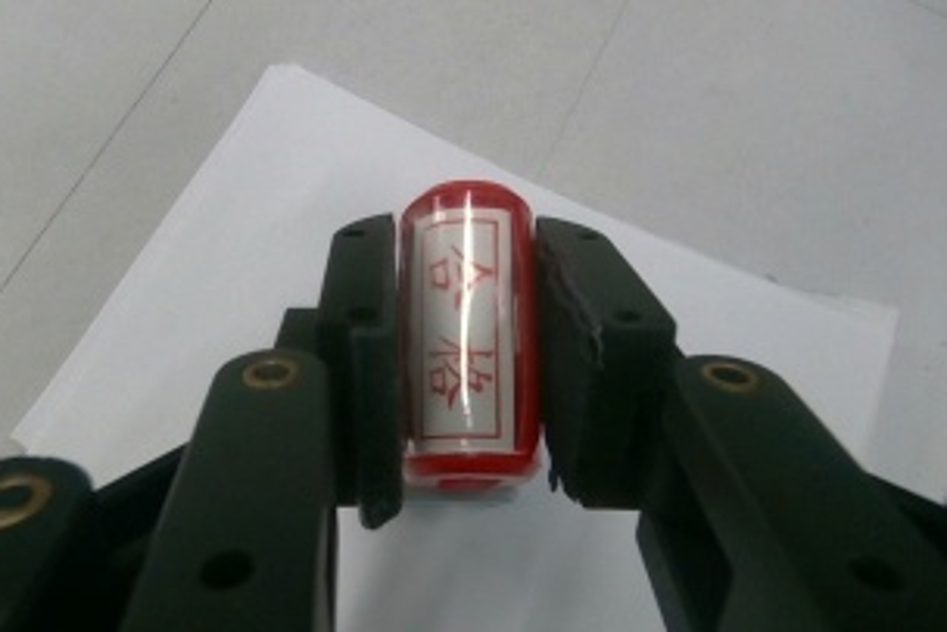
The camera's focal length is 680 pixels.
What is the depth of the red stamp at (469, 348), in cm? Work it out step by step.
True span ≈ 4.9 cm
Edge pixels: (464, 181), (474, 486)
Span in the image = √((474 − 464)² + (486 − 181)²) = 305 px
Depth = focal length × true span / span in the image = 680 × 4.9 / 305 = 10.9 cm
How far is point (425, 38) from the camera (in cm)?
16.6
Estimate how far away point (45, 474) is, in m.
0.065
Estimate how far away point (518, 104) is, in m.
0.162
